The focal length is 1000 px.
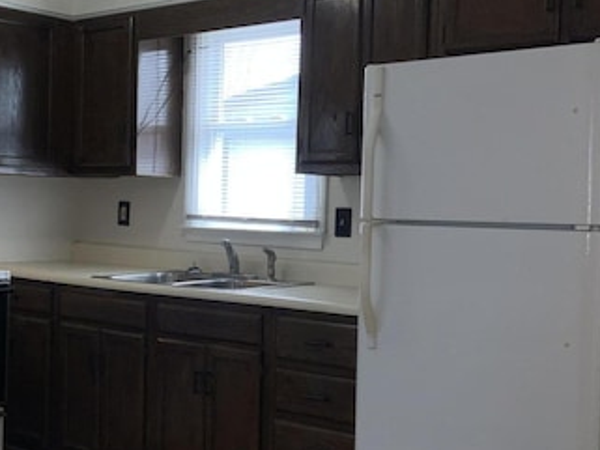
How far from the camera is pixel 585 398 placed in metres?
2.66

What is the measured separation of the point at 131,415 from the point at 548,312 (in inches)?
72.7

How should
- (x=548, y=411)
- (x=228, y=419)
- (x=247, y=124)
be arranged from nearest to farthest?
(x=548, y=411) → (x=228, y=419) → (x=247, y=124)

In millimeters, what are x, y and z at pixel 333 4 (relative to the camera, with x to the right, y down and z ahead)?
(121, -813, 3721)

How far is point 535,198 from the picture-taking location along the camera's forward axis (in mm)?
2713

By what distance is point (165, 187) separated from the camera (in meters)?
4.70

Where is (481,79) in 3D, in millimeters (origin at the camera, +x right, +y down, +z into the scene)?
(497, -402, 2812)

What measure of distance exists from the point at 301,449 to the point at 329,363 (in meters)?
0.33

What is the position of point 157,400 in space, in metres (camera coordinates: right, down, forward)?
(-0.54, 0.67, 3.79)

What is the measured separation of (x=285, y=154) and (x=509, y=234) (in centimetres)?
168

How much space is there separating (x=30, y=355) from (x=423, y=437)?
200 cm

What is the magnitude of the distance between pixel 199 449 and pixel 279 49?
1717 millimetres

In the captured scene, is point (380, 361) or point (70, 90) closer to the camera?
point (380, 361)

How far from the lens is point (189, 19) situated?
13.9ft

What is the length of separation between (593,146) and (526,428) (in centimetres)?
77

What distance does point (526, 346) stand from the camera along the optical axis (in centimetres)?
273

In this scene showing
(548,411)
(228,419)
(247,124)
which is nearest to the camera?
(548,411)

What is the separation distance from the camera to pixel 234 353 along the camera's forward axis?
3.56 m

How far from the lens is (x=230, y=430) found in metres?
3.59

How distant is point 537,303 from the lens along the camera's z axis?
107 inches

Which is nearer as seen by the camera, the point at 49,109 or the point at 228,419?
the point at 228,419

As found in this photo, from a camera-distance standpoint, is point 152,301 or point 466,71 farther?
point 152,301

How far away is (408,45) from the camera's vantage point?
3.51 m
